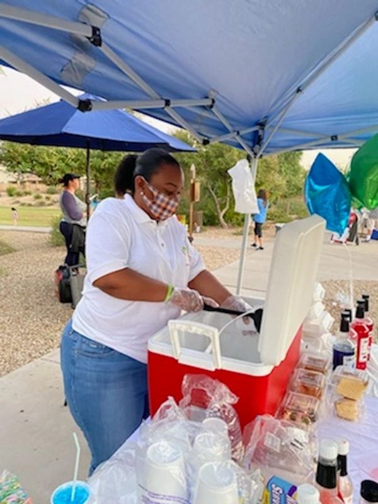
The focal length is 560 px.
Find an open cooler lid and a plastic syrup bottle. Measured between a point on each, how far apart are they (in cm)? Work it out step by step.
Open cooler lid: at (290, 286), depth ≈ 160.4 cm
Plastic syrup bottle: at (361, 337), depth ≈ 237.1 cm
Difference in the image plane ≈ 51.7 cm
Depth difference = 237.1 − 160.4 = 76.7 cm
Total distance = √(difference in the image plane² + depth difference²) = √(51.7² + 76.7²) = 92.5 cm
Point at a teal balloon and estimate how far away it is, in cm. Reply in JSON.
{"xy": [328, 194], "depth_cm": 269.8}
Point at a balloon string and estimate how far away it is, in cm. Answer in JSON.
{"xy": [350, 276], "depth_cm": 272.3}
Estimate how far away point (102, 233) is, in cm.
203.3
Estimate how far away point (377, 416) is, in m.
2.02
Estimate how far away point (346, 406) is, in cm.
198.2
